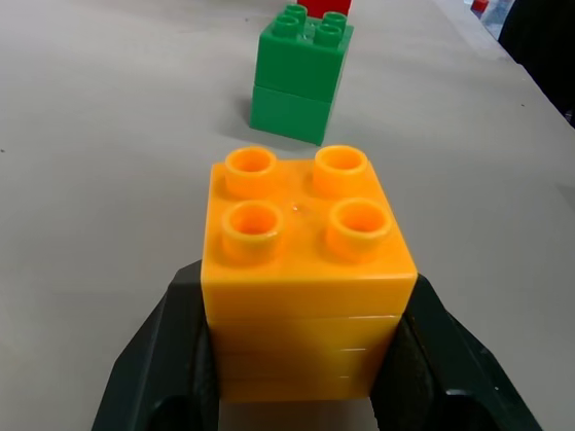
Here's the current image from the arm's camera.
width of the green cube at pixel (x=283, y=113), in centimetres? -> 1.8 centimetres.
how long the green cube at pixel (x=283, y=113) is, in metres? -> 0.033 metres.
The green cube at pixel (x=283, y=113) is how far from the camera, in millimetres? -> 174 millimetres.
